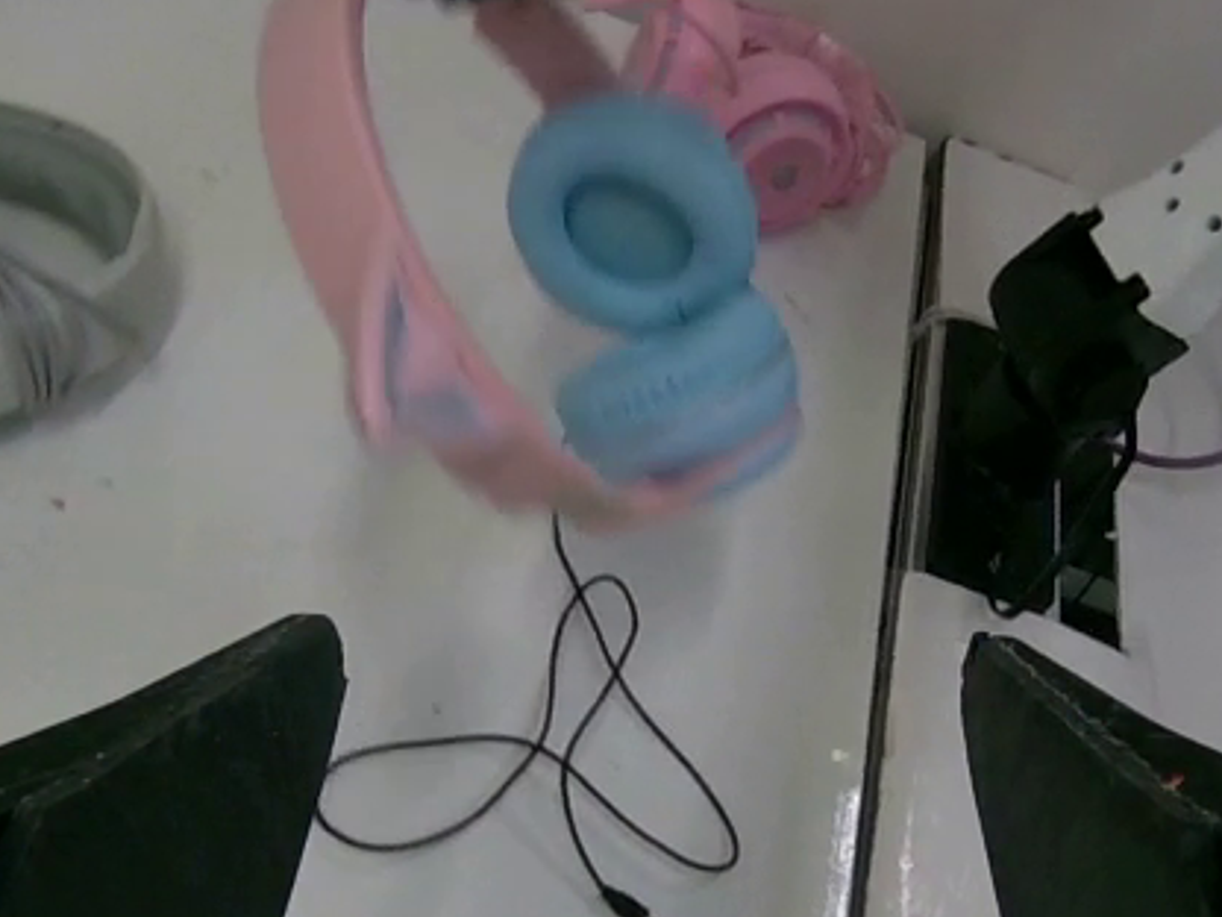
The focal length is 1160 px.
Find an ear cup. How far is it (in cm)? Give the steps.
Location: (627, 192)
Edge pixels: (577, 104), (685, 319)
Size in the image = √((685 - 577)² + (319 - 104)²) = 241 px
Actual size ≈ 7.7 cm
Distance = focal length · actual size / size in the image = 1160 · 7.7 / 241 = 37.1 cm
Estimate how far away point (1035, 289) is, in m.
0.552
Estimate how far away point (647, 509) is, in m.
0.353
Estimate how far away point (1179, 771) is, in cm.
9.5
